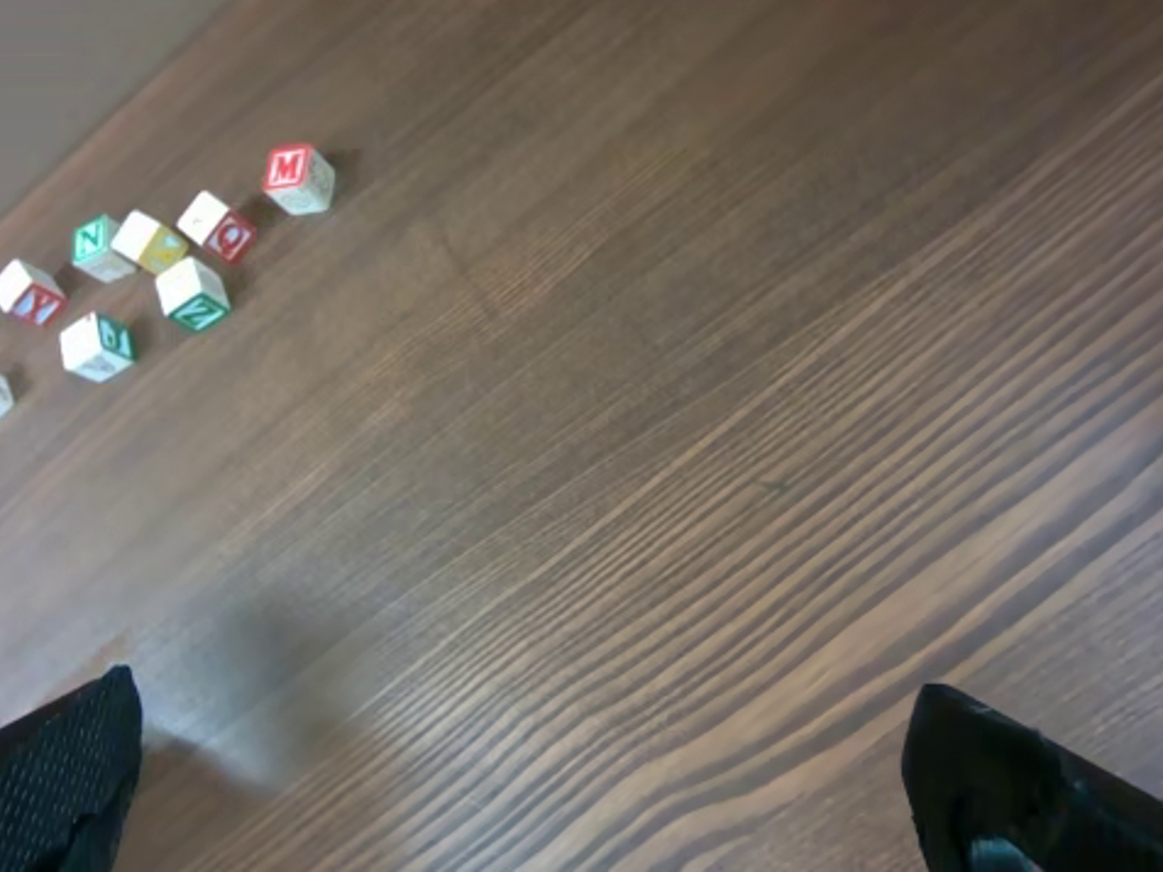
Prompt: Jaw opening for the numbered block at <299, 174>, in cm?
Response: 4.1

